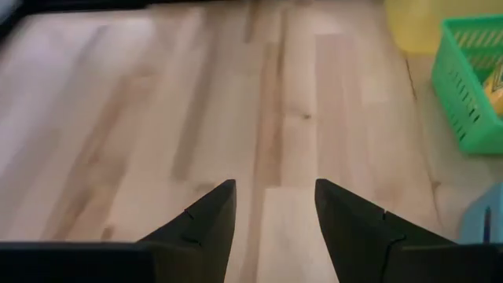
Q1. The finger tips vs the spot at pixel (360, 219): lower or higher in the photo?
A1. Higher

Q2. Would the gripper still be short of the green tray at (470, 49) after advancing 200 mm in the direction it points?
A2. No

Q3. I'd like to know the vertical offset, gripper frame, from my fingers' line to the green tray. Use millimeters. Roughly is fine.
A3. 58 mm up

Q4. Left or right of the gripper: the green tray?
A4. Right

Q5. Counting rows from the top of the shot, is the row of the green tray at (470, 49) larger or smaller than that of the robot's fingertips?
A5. Smaller

